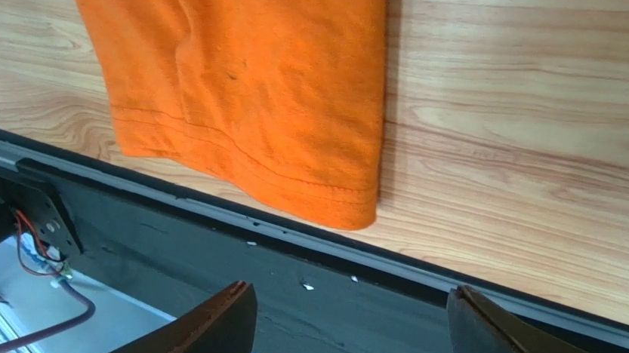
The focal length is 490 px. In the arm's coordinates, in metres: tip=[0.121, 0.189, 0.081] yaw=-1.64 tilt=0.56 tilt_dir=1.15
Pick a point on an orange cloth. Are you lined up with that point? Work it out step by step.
Orange cloth: pixel (241, 46)
Going straight down, the gripper lands at: (440, 178)
Gap right in the image ~ -0.085 m
Gap up in the image ~ 0.042 m
Image right, in the arm's axes = (cos(yaw), sin(yaw)) = (cos(-1.64), sin(-1.64)) = (-0.069, -0.998)
Image up, in the arm's axes = (-sin(yaw), cos(yaw)) = (0.998, -0.069)
Move = gap right * image right + gap up * image up = -0.085 * (-0.069, -0.998) + 0.042 * (0.998, -0.069) = (0.048, 0.082) m
New position = tip + move = (0.121, 0.189) + (0.048, 0.082) = (0.169, 0.271) m
Length of the move = sqrt(0.048**2 + 0.082**2) = 0.095 m
Lined up (within 0.02 m)? 0.095 >= 0.02, so no
